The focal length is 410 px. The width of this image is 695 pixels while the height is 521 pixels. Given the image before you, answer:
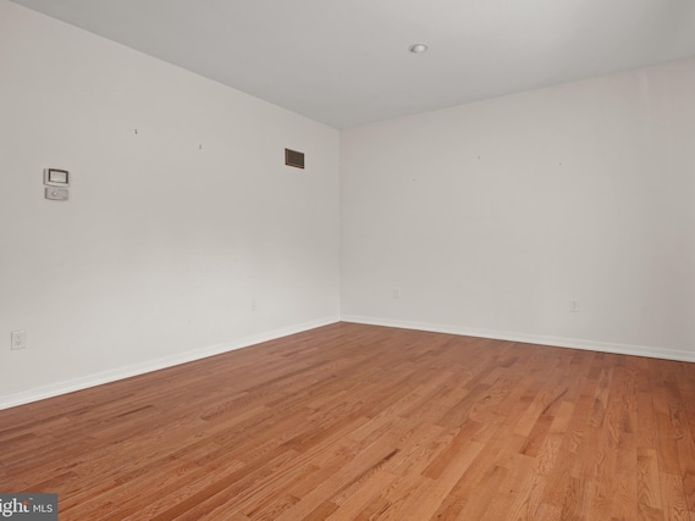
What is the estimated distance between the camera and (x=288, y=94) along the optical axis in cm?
439

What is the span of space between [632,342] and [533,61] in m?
2.76

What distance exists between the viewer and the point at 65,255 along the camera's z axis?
3.05 m

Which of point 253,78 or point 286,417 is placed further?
point 253,78

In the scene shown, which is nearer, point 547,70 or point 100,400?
point 100,400

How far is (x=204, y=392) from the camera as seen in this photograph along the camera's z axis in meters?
2.99

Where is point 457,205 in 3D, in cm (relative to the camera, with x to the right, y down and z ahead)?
(131, -65, 478)

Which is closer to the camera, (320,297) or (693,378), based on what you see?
(693,378)

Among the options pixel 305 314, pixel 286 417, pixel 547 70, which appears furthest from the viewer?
pixel 305 314

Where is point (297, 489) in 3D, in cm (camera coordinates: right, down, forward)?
(-21, 97, 174)

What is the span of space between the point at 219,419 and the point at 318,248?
3.12 meters

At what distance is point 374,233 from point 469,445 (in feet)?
11.9

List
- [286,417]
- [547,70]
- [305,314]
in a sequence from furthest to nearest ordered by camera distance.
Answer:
[305,314] → [547,70] → [286,417]

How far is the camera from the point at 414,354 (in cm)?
389

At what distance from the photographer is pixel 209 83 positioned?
4018 mm

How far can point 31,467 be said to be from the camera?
6.52 ft

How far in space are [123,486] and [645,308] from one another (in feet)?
13.9

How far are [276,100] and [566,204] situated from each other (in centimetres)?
329

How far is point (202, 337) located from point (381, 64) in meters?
3.04

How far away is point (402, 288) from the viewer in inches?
205

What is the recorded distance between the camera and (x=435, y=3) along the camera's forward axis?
2697 millimetres

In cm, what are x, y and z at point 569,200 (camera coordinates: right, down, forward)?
(227, -61, 406)

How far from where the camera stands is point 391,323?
5.31m
